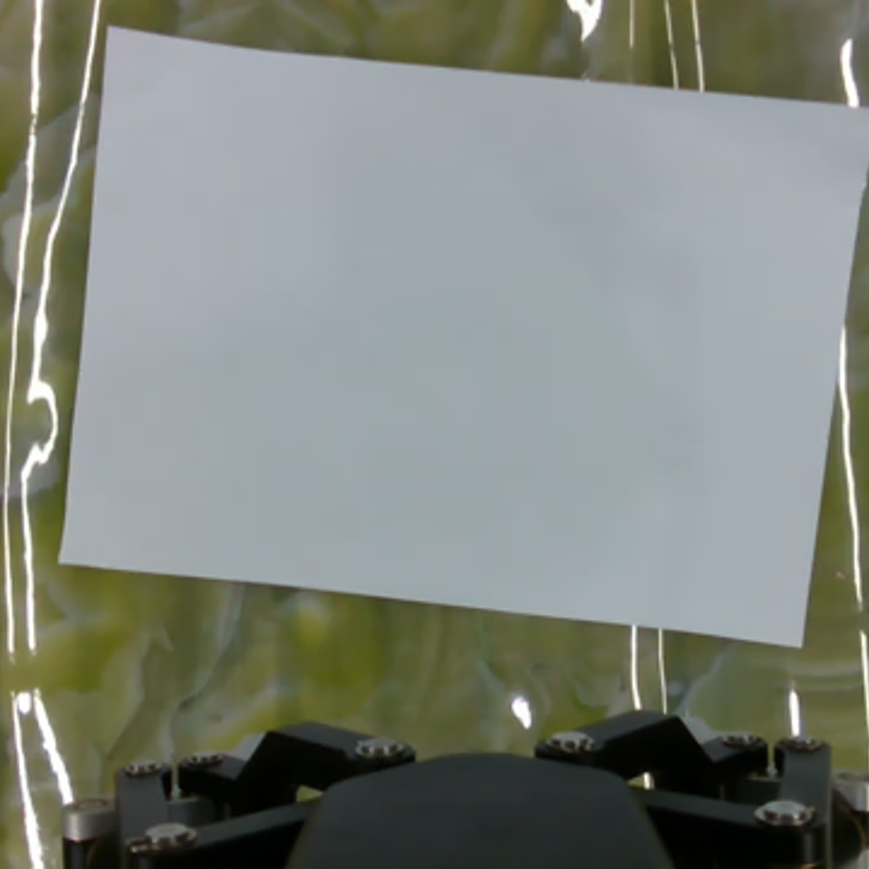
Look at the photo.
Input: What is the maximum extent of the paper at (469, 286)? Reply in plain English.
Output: The maximum extent of the paper at (469, 286) is roughly 30.2 cm.
